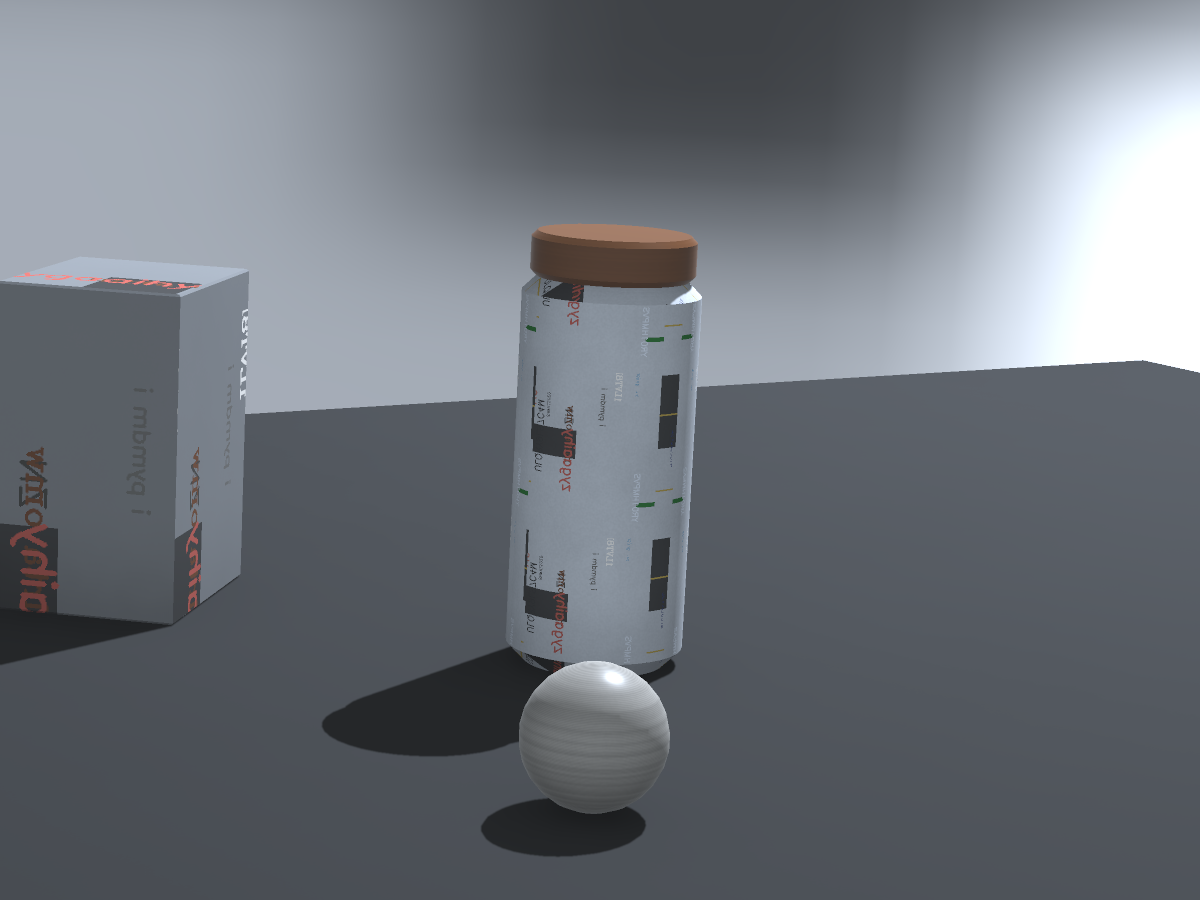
> Q: distance between the jar at x=603, y=446 and the ball at x=594, y=737? Answer in inches. Answer in JSON.
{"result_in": 6.5}
> Which would the camera see as farther away: the ball at x=594, y=737 or the surface at x=820, y=561? Answer in JSON.
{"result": "surface at x=820, y=561"}
> Estimate, in the real 3D scene, the distance from the surface at x=567, y=454 to the surface at x=620, y=355. Answer in inches. Answer in JSON.
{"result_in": 1.5}
> How far is it from the surface at x=223, y=479 over to the box at x=121, y=437? Answer in inches. Answer in JSON.
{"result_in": 2.5}
> Depth to the surface at x=270, y=419, please. Answer in inches. Answer in JSON.
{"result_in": 54.0}
> Which is the closer of the two, the jar at x=603, y=446 or the surface at x=1008, y=461? Answer in JSON.
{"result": "jar at x=603, y=446"}
